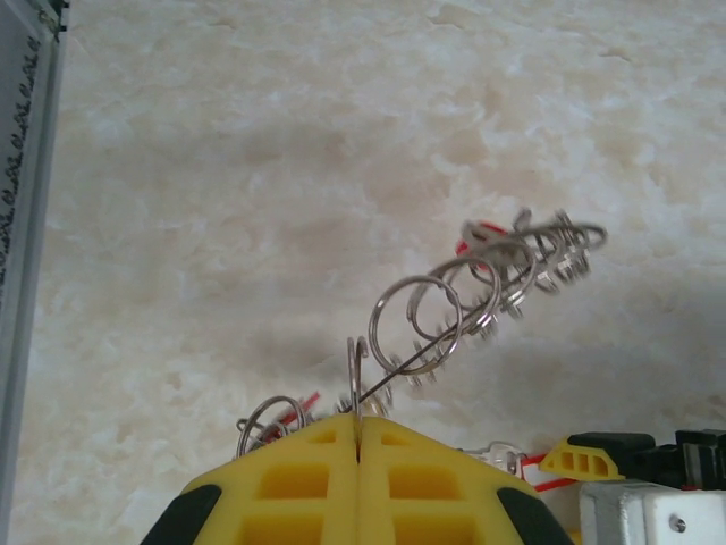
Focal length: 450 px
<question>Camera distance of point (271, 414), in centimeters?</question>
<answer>31.7 cm</answer>
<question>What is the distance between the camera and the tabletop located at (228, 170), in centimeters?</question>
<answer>37.4 cm</answer>
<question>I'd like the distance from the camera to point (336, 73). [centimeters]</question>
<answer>40.3 cm</answer>
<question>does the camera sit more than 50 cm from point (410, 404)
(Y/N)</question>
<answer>N</answer>
